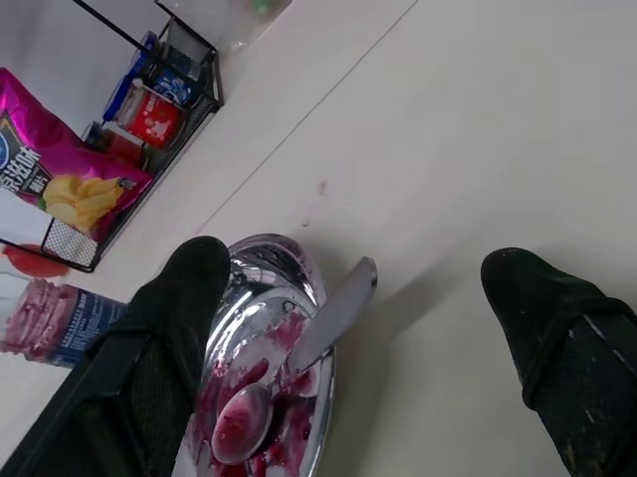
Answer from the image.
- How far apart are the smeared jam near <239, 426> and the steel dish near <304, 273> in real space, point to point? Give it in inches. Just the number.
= 2.9
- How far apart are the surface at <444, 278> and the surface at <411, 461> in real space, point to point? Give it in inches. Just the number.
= 2.2
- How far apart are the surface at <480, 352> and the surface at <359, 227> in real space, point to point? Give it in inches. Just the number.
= 3.0
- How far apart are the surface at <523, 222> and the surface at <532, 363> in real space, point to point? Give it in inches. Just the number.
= 2.1
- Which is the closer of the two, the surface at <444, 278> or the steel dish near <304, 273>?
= surface at <444, 278>
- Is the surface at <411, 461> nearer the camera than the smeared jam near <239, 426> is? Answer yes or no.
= Yes.
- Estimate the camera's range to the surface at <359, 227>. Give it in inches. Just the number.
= 6.7
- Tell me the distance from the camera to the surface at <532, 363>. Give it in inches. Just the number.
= 3.0
